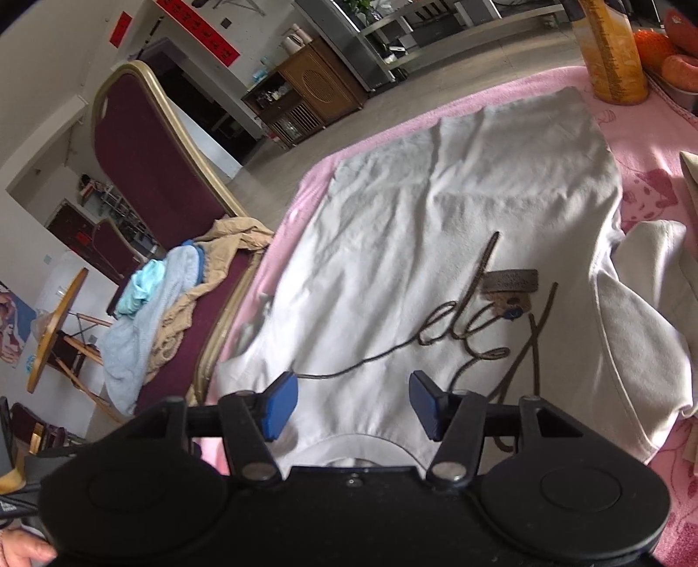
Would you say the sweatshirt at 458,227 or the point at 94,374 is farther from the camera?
the point at 94,374
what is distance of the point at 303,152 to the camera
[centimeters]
about 219.1 centimeters
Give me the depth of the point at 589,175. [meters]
about 0.234 meters
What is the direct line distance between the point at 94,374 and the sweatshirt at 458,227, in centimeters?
about 351.8 centimeters
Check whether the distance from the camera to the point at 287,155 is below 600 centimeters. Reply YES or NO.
YES
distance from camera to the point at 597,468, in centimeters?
about 4.7 centimeters
